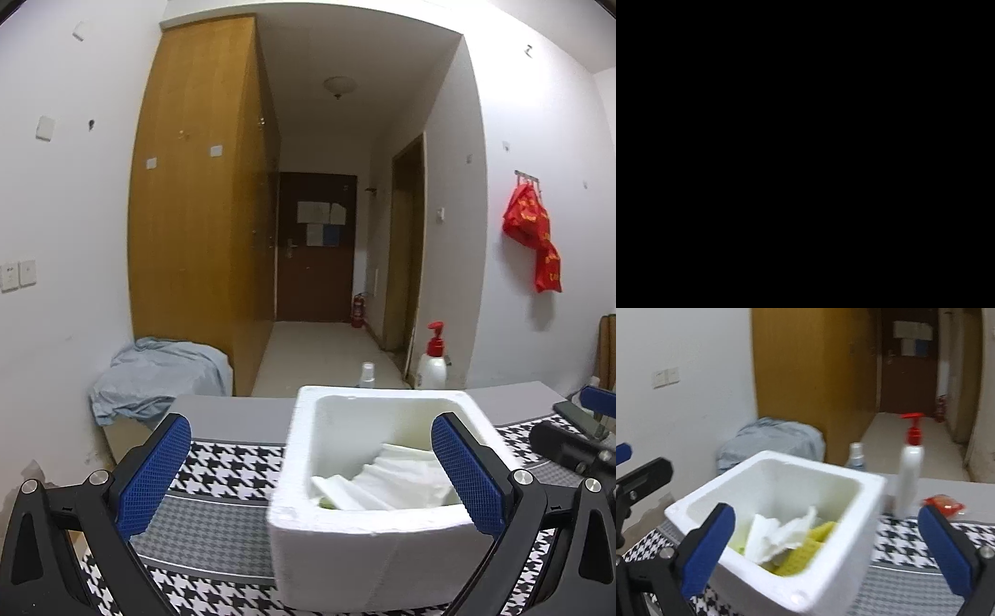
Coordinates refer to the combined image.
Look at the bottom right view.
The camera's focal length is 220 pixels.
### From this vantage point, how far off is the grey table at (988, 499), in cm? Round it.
Depth: 38 centimeters.

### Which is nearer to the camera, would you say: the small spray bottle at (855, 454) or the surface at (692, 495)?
That's the surface at (692, 495).

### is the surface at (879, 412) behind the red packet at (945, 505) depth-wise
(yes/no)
yes

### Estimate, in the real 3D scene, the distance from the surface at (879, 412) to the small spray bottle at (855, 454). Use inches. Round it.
Looks like 144 inches.

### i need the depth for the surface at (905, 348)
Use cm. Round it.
It's roughly 303 centimeters from the lens.

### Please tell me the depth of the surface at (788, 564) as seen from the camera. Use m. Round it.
0.22 meters.

